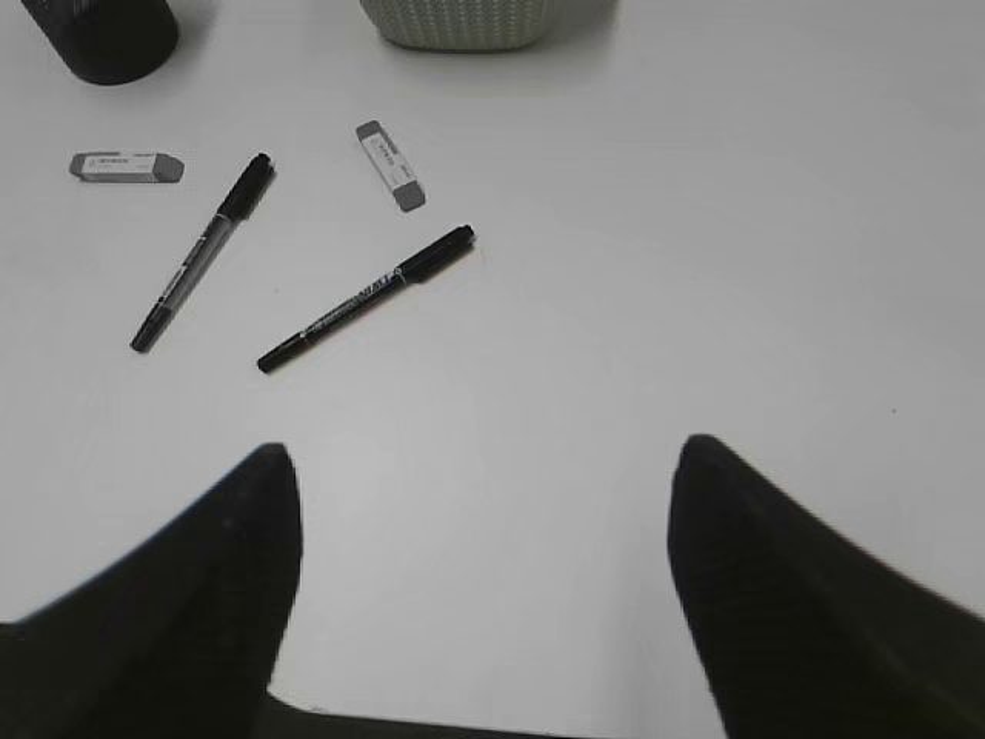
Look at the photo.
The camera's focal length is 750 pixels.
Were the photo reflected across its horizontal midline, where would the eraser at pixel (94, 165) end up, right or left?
Left.

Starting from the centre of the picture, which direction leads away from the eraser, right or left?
Right.

